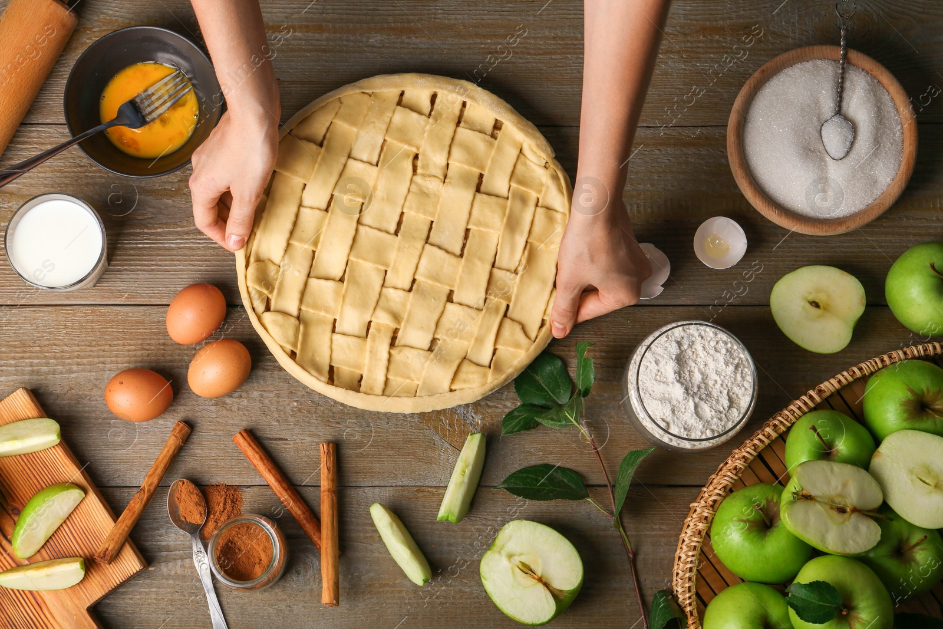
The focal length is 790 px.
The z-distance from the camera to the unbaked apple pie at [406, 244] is 24.7 inches.
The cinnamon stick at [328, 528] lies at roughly 25.1 inches from the camera.
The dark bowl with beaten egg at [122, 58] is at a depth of 25.5 inches.
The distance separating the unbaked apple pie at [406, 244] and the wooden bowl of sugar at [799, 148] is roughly 13.2 inches.
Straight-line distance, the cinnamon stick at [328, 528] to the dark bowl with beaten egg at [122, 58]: 16.5 inches.
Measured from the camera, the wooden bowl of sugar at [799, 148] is 25.9 inches away.
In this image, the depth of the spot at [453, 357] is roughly 24.5 inches.
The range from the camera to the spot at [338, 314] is 24.5 inches.
